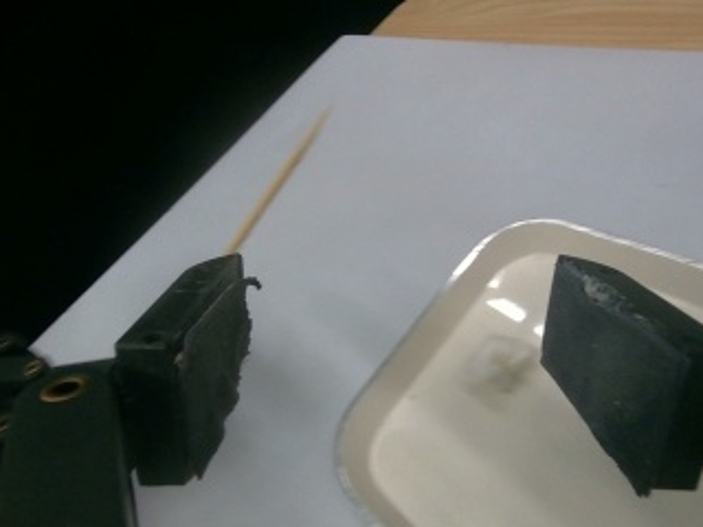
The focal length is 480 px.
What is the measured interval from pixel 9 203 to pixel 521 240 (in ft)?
2.614

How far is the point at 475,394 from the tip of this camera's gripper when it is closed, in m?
0.116

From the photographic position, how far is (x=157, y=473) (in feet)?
0.234

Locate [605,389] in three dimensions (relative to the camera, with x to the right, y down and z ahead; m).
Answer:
(0.044, 0.022, 0.084)

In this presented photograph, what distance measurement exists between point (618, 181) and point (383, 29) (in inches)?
13.75

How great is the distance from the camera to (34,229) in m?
0.763

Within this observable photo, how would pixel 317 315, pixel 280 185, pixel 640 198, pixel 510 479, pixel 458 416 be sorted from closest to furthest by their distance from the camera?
1. pixel 510 479
2. pixel 458 416
3. pixel 640 198
4. pixel 317 315
5. pixel 280 185

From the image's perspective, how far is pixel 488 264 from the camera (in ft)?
0.763

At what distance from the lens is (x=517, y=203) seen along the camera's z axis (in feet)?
0.849

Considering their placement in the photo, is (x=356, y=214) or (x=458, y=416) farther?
(x=356, y=214)

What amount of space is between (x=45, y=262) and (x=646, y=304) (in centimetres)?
90.7

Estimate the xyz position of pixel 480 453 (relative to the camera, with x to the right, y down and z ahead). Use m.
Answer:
(0.052, 0.076, 0.192)

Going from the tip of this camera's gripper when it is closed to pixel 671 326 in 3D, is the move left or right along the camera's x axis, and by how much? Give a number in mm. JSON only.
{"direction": "right", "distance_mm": 40}

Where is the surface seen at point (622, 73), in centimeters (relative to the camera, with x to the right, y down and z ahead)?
(15.9, -11.1, 27.8)

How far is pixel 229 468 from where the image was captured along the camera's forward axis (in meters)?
0.246

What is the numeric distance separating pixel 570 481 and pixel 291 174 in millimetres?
289

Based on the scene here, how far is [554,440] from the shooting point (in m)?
0.182

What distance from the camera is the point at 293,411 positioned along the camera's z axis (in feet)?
0.814

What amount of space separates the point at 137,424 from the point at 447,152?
277mm

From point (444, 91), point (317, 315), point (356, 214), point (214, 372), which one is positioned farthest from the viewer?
point (444, 91)

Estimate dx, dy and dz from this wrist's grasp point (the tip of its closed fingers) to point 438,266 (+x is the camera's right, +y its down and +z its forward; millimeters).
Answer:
(39, -5, 147)

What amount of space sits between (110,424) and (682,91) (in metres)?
0.302

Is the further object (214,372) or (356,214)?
(356,214)

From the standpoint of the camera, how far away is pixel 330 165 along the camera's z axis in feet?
1.197

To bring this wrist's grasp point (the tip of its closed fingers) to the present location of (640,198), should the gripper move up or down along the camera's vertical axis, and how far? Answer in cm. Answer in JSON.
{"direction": "up", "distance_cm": 3.7}

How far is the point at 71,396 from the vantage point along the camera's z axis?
0.205ft
